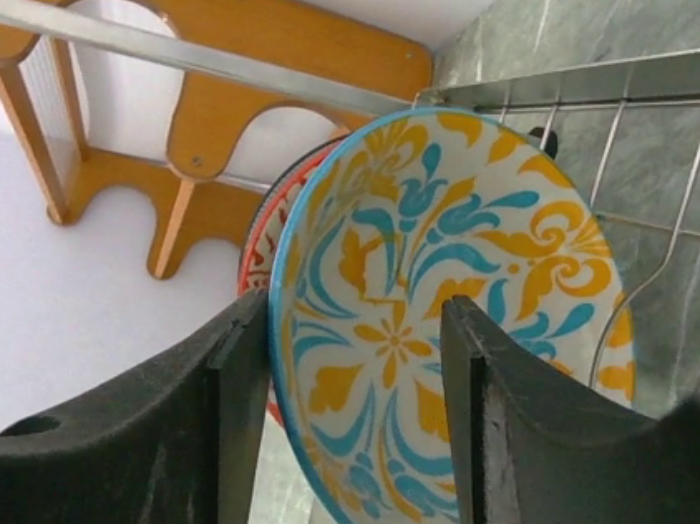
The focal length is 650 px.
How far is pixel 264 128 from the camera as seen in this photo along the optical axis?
0.733m

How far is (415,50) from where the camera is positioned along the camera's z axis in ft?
1.614

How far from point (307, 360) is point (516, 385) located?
85 mm

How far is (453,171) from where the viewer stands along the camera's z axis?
7.08 inches

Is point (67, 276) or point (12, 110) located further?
point (67, 276)

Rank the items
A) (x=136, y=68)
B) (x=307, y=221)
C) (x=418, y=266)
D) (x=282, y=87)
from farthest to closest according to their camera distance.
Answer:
(x=136, y=68), (x=282, y=87), (x=418, y=266), (x=307, y=221)

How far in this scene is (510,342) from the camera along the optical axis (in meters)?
0.109

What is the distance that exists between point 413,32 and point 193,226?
50.9 cm

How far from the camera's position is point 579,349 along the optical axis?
0.185 meters

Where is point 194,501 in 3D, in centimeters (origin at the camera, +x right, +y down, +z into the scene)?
(-2.1, 3.2, 9.0)

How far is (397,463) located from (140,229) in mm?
790

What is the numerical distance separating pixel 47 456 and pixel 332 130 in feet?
2.223

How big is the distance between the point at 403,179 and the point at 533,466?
0.117 metres

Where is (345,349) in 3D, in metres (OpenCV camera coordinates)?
(-0.001, 0.023, 0.172)

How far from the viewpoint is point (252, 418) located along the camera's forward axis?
0.129 metres

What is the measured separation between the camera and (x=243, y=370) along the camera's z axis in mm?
118

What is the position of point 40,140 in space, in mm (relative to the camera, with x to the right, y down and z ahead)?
(-276, -109, 589)

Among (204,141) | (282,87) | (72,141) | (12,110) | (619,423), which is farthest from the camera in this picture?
(72,141)

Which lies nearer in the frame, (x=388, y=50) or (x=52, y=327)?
(x=388, y=50)

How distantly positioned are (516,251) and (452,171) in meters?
0.032

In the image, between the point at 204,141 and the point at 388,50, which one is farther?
the point at 388,50

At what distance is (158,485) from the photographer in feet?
0.248

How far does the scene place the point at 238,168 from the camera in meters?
0.868
